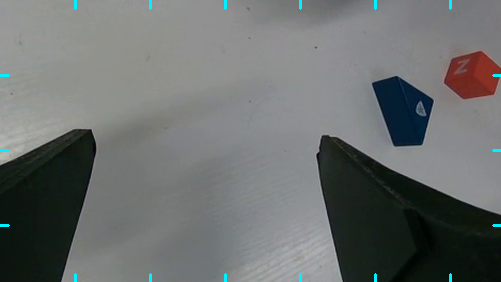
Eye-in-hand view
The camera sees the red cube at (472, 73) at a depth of 35.9 centimetres.
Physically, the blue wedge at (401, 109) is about 5.6 centimetres in length.
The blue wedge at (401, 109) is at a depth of 33.2 centimetres.
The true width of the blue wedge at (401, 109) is 3.9 centimetres.
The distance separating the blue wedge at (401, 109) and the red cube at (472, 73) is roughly 8.4 centimetres.
